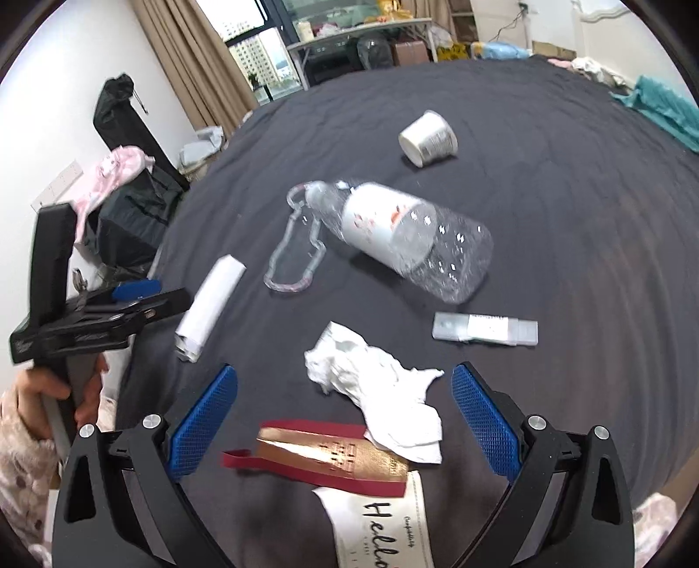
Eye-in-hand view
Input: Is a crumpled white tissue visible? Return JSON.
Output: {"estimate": true}
